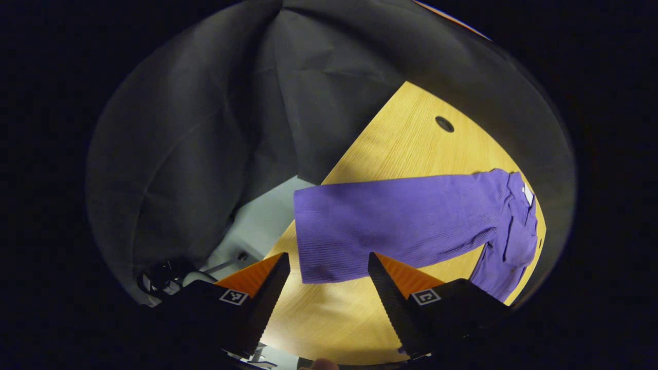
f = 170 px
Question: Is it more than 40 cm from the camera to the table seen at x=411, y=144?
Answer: No.

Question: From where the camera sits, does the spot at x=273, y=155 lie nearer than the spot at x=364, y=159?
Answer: No.

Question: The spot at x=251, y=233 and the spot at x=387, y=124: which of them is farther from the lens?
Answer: spot at x=251, y=233

